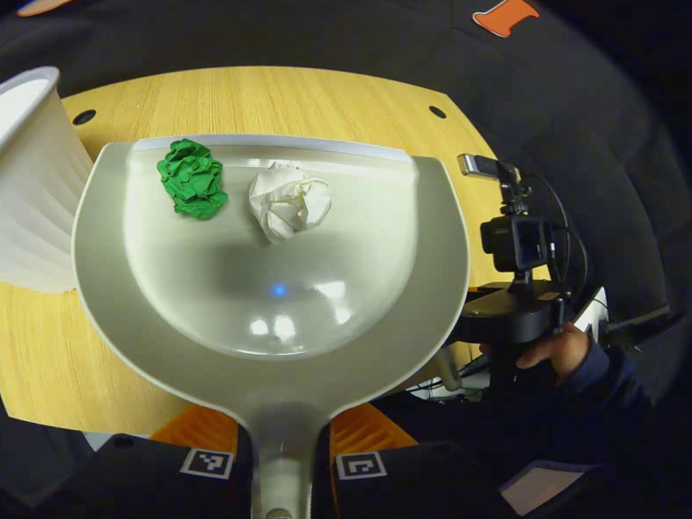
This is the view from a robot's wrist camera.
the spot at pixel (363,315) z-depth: 14.8 centimeters.
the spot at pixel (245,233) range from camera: 14.1 centimeters.
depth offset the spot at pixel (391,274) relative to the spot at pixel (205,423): 8.1 centimeters.
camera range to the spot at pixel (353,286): 15.2 centimeters.
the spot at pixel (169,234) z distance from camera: 12.6 centimeters.
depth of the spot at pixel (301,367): 12.3 centimeters.
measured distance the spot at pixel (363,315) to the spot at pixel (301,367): 4.5 centimeters.
